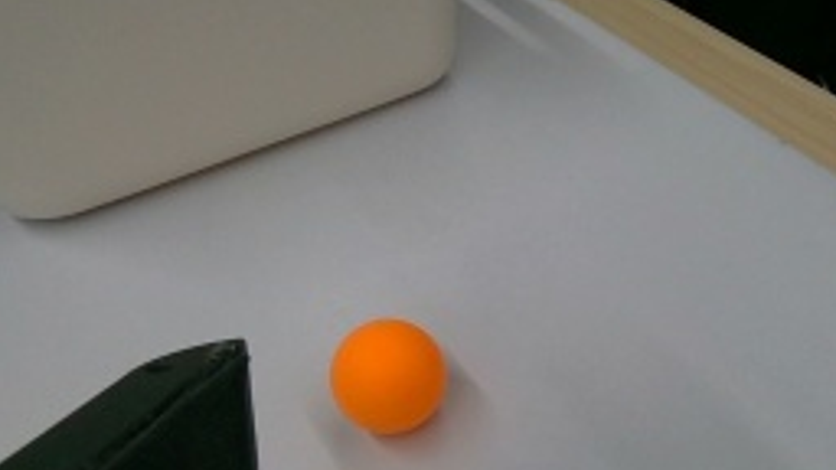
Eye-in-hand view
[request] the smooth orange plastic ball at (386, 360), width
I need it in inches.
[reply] I'd put it at 1.5 inches.
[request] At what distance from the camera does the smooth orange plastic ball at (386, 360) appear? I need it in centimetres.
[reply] Maybe 23.4 centimetres.
